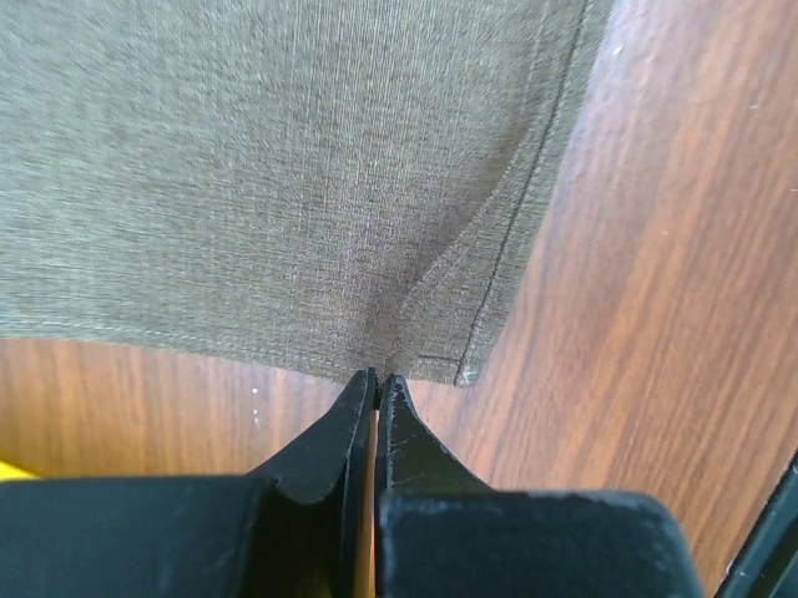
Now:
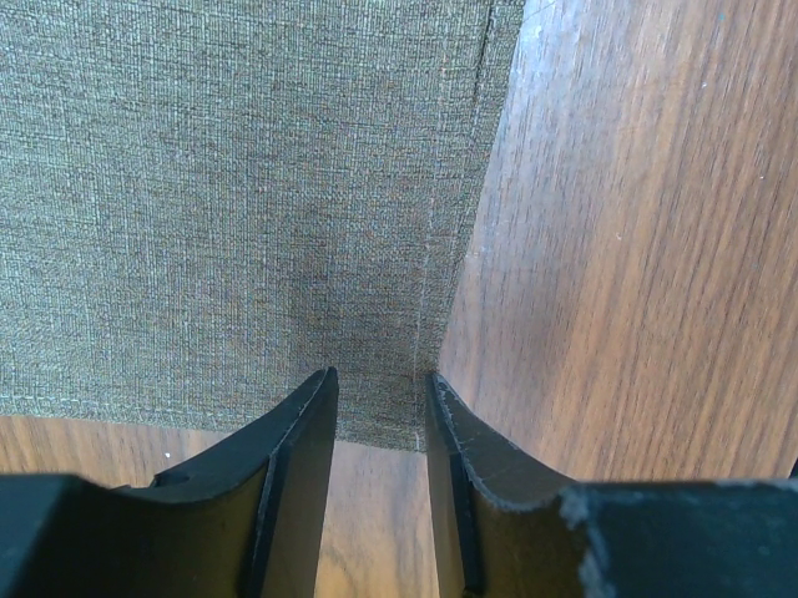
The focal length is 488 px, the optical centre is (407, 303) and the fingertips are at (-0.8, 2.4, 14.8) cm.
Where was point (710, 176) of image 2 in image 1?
[750, 185]
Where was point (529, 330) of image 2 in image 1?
[579, 307]
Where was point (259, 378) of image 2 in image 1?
[349, 331]
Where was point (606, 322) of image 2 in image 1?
[646, 305]
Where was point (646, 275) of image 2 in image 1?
[685, 267]
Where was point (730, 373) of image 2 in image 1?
[749, 360]
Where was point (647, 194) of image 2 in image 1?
[694, 197]
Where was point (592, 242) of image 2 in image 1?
[643, 234]
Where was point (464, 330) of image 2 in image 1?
[524, 303]
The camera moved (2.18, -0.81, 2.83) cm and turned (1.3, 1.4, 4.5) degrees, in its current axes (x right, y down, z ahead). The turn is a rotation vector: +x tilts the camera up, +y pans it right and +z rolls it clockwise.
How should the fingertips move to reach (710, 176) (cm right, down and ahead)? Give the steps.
Match in image 1: (750, 185)
Lens distortion: small, but the parallax is too slight for a reliable depth
Depth by eye ≈ 14.5 cm
Right of the camera = (x - centre x) · depth / focal length = (710 - 407) · 14.5 / 488 = 9.0 cm
Down from the camera = (y - centre y) · depth / focal length = (176 - 303) · 14.5 / 488 = -3.8 cm
Offset = (right, down, depth) - fingertips = (9.0, -3.8, 14.5) - (-0.8, 2.4, 14.8) = (9.8, -6.2, -0.3) cm
Would closing now pinch that exact spot? no
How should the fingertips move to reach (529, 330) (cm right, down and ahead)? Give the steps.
Match in image 1: (579, 307)
Lens distortion: small
Without the rotation = (579, 307) rotated by (-1.3, -1.4, -4.5) degrees = (566, 305)
Parallax in x = 566 - 529 = 37 px
Pixels from centre = 566 - 407 = 159 px
Depth = (focal length · move right - pixels from centre · move ahead) / parallax = (488 · 2.18 - 159 · 2.83) / 37 = (1063.84 - 449.97) / 37 = 613.87 / 37 = 16.6 cm
Right of the camera = (x - centre x) · depth / focal length = (529 - 407) · 16.6 / 488 = 4.2 cm
Down from the camera = (y - centre y) · depth / focal length = (330 - 303) · 16.6 / 488 = 0.9 cm
Offset = (right, down, depth) - fingertips = (4.2, 0.9, 16.6) - (-0.8, 2.4, 14.8) = (5.0, -1.5, 1.8) cm
Would closing now pinch that exact spot? no
